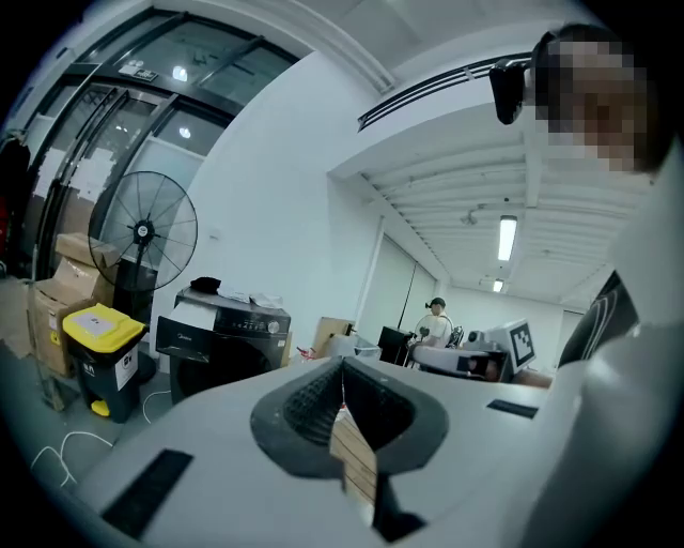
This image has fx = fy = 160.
### Judging by depth only, is the point at <332, 174> nearer to the viewer than the washing machine near <220, 337>?
Options: No | Yes
No

### Hey, which is nearer the camera, the point at <417, 254> or the point at <215, 147>?
Options: the point at <215, 147> | the point at <417, 254>
the point at <215, 147>

### Say which is more distant from the camera: the point at <457, 306> or the point at <321, 299>.
Options: the point at <321, 299> | the point at <457, 306>
the point at <457, 306>

